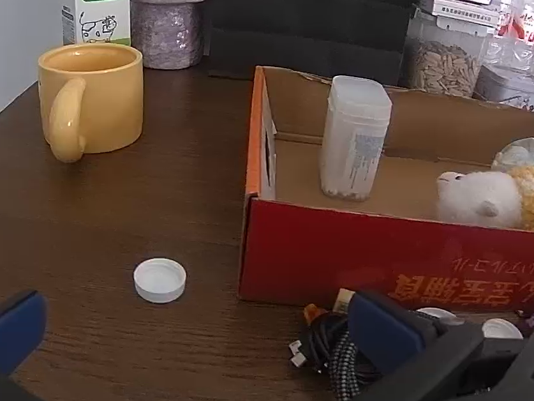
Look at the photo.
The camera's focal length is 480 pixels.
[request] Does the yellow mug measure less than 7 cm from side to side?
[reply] no
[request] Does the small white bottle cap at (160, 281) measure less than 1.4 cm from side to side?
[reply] no
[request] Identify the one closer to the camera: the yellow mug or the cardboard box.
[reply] cardboard box
